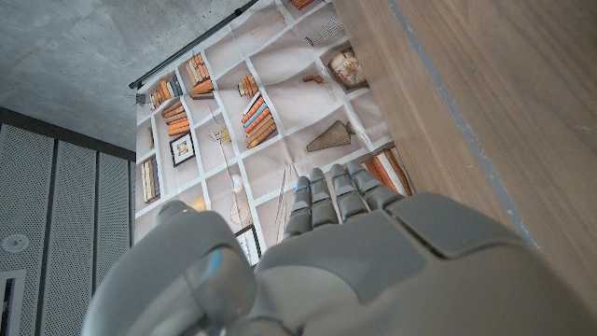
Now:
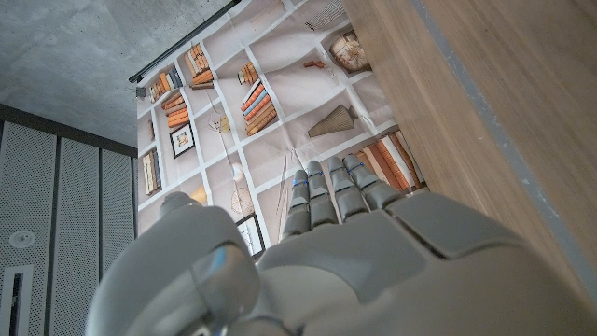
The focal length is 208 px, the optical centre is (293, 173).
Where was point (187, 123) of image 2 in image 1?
[188, 133]
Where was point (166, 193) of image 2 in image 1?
[165, 202]
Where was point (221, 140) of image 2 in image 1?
[221, 151]
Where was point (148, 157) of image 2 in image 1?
[147, 164]
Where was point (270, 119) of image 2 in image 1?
[269, 133]
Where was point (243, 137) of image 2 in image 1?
[244, 149]
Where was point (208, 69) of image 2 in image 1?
[209, 79]
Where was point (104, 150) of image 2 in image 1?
[102, 154]
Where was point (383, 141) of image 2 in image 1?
[379, 157]
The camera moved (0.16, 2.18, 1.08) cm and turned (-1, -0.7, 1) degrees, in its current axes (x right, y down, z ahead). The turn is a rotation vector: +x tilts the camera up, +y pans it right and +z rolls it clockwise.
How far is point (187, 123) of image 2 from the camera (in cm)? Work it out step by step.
Same point in image 1: (188, 133)
Lens distortion: small
Without the rotation = (188, 133) rotated by (1, 0.7, -1) degrees = (190, 131)
Parallax in y = 131 − 123 = 8 px, too small to triangulate
Depth by eye ≈ 74.6 cm
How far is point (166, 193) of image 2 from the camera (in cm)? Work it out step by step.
Same point in image 1: (165, 202)
Lens distortion: small
Without the rotation = (165, 202) rotated by (1, 0.7, -1) degrees = (169, 200)
Parallax in y = 200 − 193 = 7 px, too small to triangulate
Depth by eye ≈ 69.2 cm
